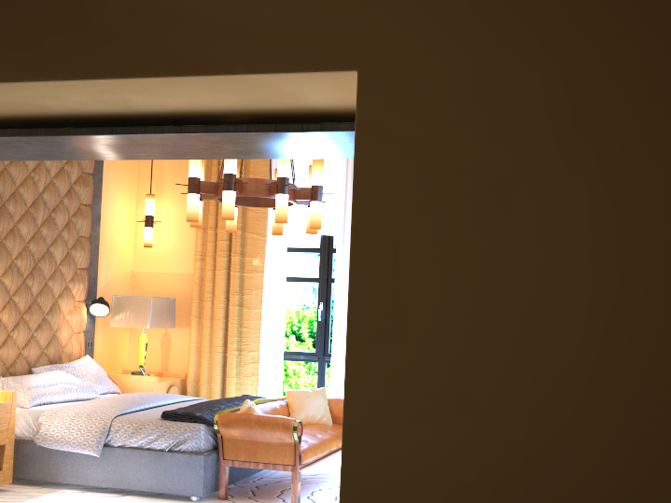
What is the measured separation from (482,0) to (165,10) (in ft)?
4.02

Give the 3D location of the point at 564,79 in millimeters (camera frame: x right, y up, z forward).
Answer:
(779, 584, 2819)

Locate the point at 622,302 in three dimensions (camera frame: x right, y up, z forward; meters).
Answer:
(0.95, -0.17, 2.70)

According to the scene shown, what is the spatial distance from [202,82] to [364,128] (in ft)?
2.37

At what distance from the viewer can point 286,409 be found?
22.3 feet

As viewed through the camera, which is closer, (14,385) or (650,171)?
(650,171)

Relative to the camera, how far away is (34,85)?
348 centimetres

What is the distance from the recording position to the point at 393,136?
2.97m

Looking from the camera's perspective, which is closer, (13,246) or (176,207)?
(13,246)

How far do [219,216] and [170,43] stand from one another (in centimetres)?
496

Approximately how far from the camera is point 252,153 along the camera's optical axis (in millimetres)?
4205

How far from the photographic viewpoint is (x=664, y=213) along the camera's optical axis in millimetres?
2684

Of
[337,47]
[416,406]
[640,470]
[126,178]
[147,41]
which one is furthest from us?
[126,178]

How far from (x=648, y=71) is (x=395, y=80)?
86cm

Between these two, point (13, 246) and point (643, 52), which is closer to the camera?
point (643, 52)

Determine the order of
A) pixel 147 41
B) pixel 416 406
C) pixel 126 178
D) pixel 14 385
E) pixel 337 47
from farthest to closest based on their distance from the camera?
pixel 126 178
pixel 14 385
pixel 147 41
pixel 337 47
pixel 416 406

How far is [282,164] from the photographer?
19.1ft

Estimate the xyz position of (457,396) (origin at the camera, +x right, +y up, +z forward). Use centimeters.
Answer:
(42, -50, 282)

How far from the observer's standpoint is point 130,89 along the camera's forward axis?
3.46m

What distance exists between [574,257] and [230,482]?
3965 millimetres

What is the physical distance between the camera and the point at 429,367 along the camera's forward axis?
113 inches

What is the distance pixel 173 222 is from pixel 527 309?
6244mm

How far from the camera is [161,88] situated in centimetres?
342
